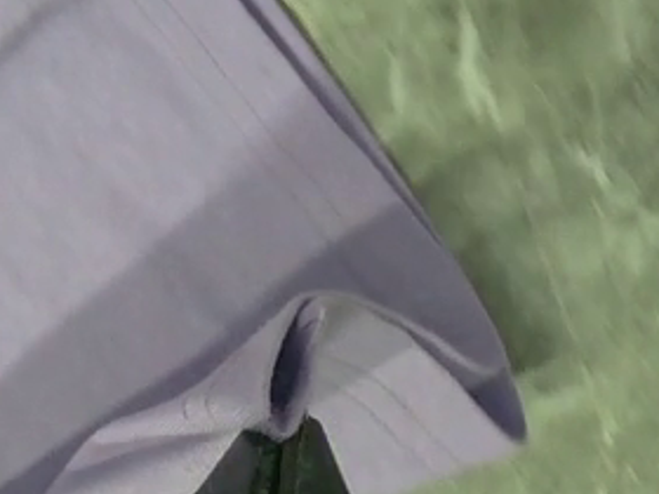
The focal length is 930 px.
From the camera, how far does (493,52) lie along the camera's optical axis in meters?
0.195

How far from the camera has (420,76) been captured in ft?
0.655

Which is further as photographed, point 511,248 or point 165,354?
point 165,354

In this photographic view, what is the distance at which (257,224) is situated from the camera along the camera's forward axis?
0.719ft

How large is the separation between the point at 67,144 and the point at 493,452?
0.420 ft

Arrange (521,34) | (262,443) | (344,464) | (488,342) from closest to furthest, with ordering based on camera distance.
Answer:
(262,443), (521,34), (488,342), (344,464)

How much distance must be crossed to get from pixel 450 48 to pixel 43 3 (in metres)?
0.091

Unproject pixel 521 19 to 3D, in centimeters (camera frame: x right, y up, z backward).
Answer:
(3.9, 4.5, -19.1)

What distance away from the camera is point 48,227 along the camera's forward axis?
231 mm

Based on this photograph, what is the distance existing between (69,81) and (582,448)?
0.150 metres

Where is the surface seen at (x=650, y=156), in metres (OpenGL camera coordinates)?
(0.067, 0.019, -0.196)

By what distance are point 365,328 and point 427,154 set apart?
4.4 centimetres

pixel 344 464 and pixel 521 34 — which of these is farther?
pixel 344 464

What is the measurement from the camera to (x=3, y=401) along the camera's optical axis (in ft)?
0.840

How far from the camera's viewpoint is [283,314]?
218mm

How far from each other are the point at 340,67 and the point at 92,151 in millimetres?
63

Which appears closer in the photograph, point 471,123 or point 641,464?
point 471,123

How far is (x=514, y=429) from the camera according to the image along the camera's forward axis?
0.735ft

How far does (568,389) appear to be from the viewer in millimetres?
219

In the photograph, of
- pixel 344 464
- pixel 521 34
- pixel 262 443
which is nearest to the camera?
pixel 262 443

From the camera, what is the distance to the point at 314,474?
11.3cm

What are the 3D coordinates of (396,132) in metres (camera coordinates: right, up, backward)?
(0.015, 0.025, -0.205)

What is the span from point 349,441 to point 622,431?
0.067m
